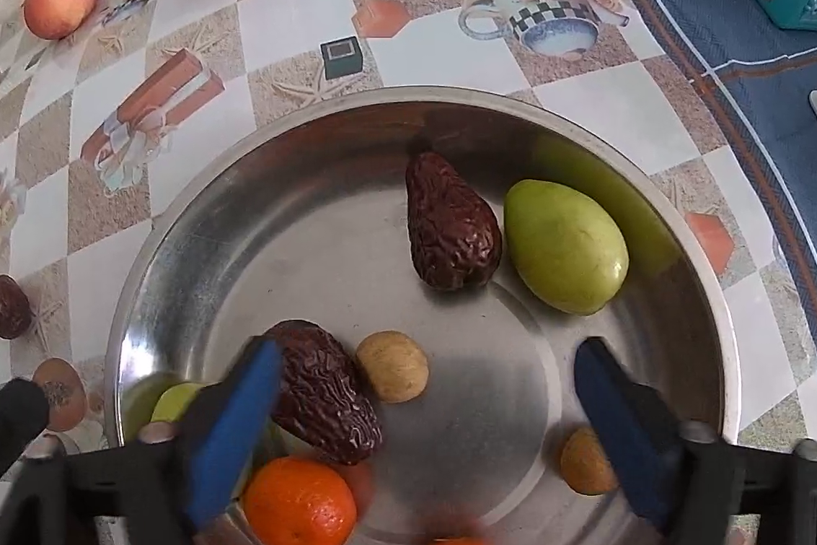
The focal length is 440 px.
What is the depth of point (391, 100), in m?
0.17
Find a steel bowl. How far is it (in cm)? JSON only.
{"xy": [290, 225], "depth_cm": 18.2}
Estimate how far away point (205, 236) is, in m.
0.17
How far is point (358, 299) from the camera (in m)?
0.17
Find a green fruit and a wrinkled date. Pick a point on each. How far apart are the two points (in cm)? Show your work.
Green fruit: pixel (567, 247), depth: about 14.0 cm
Wrinkled date: pixel (323, 404), depth: about 13.4 cm
Gap across the image: about 9.5 cm
Depth gap = 14.0 - 13.4 = 0.6 cm
Straight-line distance = sqrt(gap across the image^2 + depth gap^2) = sqrt(9.5^2 + 0.6^2) = 9.5 cm
